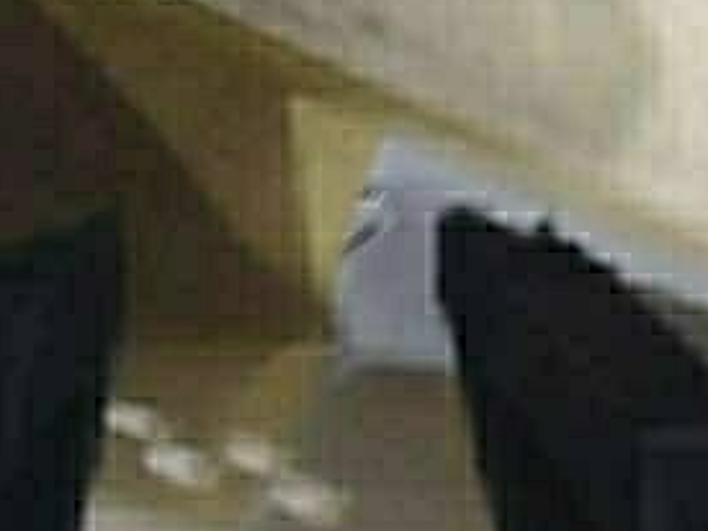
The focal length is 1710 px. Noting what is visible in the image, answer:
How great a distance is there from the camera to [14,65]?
27.00 inches

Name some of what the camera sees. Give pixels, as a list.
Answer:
- chair (243,418)

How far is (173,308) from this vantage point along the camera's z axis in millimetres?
718

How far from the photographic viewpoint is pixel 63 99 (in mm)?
698

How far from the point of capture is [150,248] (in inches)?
27.85

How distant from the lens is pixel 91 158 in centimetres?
70.3
